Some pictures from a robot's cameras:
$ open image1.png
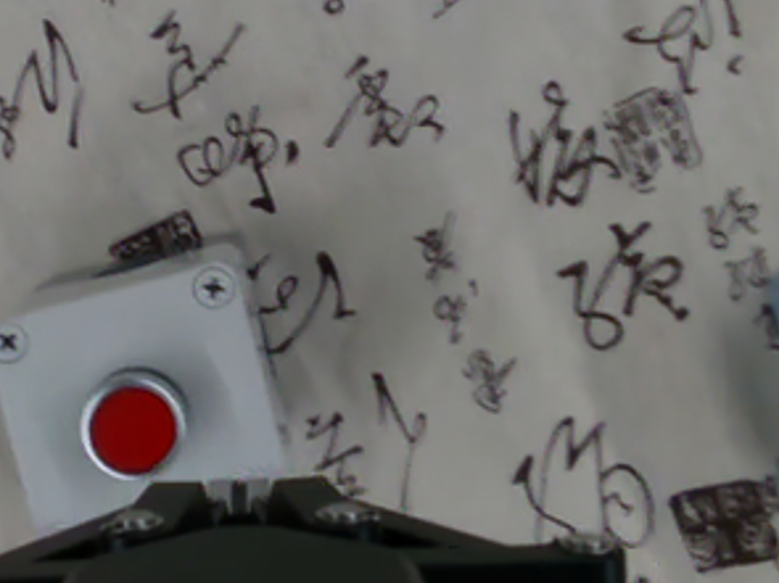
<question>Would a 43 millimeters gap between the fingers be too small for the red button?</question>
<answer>no</answer>
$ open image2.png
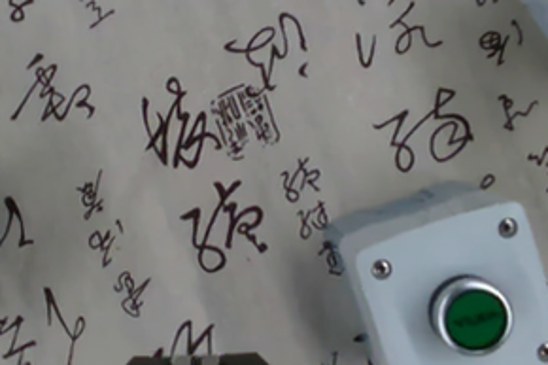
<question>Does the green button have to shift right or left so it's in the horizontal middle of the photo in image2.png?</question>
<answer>left</answer>
